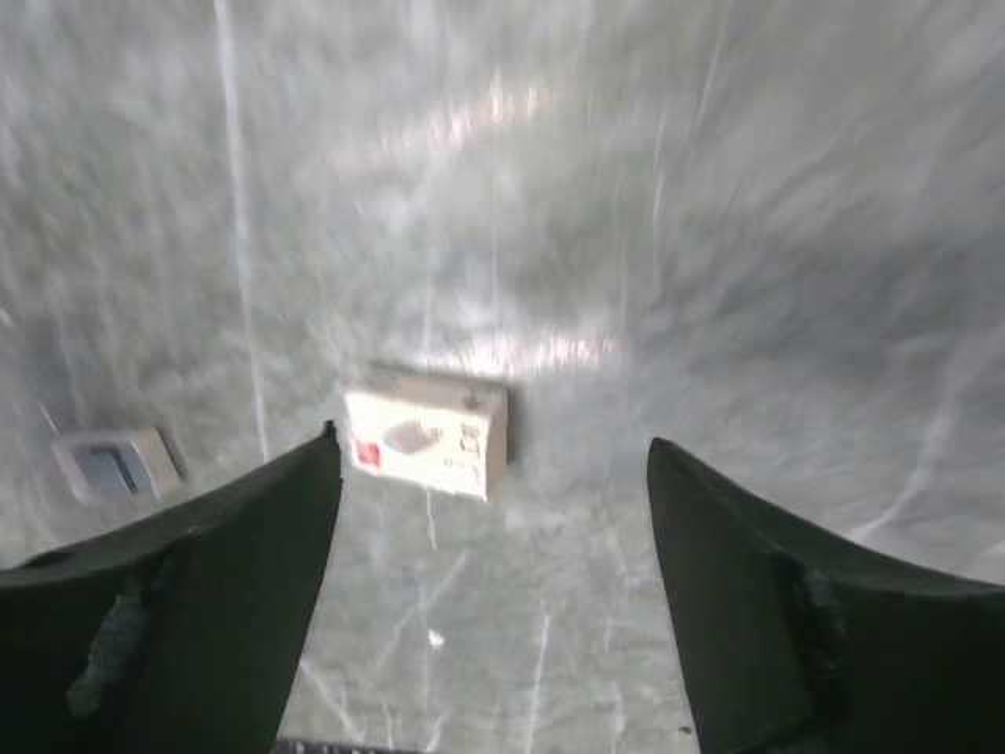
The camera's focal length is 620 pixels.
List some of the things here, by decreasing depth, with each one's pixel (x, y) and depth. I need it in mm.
1. small grey box: [96, 467], 289 mm
2. small white box: [448, 434], 202 mm

